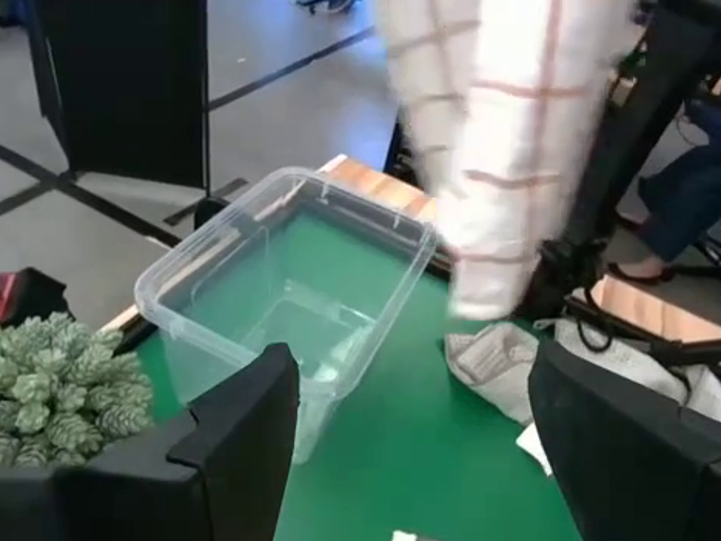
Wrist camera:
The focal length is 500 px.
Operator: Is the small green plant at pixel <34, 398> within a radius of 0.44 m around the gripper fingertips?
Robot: Yes
